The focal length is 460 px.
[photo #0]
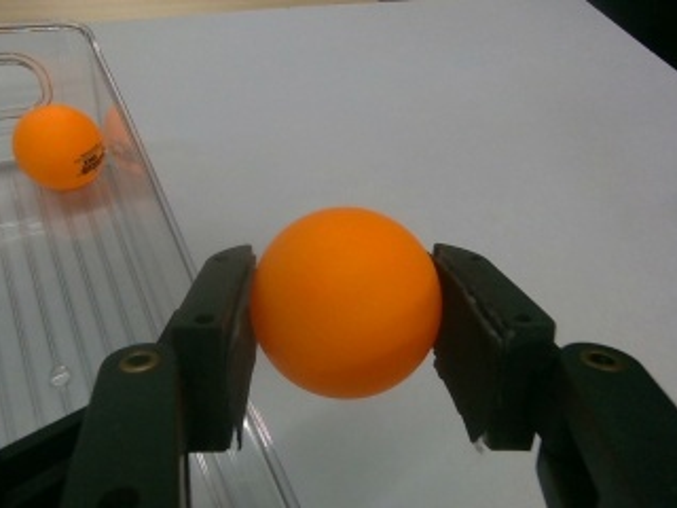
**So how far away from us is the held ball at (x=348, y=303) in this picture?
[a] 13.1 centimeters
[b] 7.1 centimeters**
[b]

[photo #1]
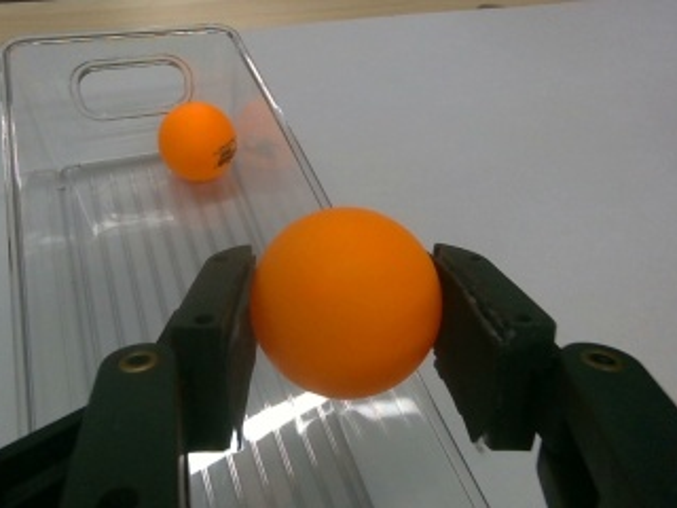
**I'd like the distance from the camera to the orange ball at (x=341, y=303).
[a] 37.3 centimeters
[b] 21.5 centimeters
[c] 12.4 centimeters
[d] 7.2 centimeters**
[d]

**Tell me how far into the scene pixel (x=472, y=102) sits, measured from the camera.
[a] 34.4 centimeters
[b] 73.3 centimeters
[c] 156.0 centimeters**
[a]

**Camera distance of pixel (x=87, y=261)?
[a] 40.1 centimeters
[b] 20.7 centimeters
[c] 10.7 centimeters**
[b]

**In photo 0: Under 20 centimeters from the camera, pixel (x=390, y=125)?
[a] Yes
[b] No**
[b]

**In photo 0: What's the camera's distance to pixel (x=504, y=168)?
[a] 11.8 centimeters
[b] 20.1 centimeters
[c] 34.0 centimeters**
[c]

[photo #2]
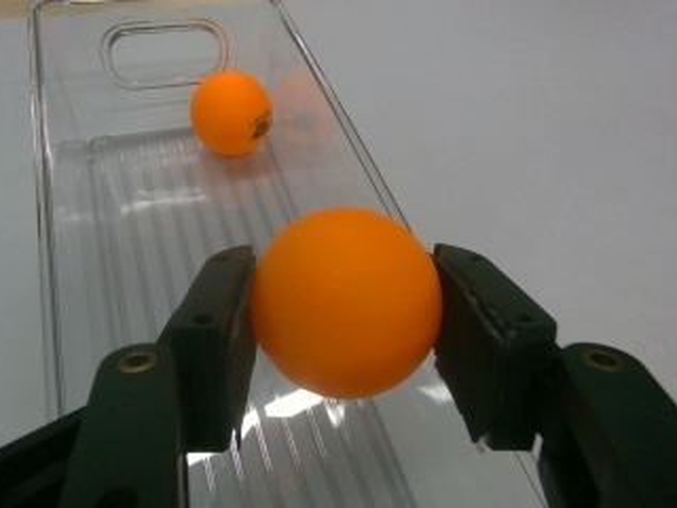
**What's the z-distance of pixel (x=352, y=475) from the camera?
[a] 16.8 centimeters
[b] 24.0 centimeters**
[a]

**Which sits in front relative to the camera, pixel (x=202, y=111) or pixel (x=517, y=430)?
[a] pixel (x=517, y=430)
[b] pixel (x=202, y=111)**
[a]

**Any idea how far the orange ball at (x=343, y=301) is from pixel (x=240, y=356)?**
2.1 centimeters.

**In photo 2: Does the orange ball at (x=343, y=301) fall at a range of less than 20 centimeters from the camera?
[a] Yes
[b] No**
[a]

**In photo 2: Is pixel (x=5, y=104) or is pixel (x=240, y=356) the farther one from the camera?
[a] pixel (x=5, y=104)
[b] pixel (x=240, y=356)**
[a]

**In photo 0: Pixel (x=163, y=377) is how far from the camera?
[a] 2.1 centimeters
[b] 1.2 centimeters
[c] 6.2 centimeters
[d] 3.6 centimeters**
[c]

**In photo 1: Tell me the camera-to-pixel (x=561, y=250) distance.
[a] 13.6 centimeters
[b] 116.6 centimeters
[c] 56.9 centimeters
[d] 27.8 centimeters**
[d]

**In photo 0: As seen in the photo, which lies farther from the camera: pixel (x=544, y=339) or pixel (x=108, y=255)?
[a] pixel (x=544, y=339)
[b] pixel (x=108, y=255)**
[b]

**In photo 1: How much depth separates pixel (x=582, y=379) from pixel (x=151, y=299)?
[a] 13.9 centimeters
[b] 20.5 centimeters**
[a]

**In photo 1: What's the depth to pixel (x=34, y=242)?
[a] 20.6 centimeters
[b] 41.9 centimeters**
[a]

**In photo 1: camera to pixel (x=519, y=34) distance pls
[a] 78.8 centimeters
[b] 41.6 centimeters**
[b]

